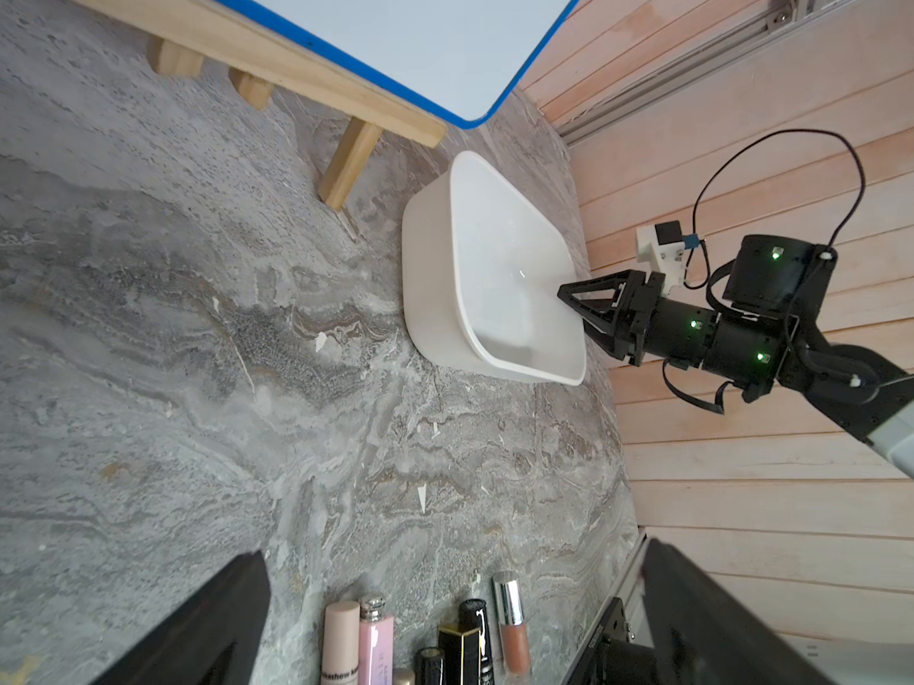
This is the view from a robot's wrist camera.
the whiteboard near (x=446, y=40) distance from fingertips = 8 inches.
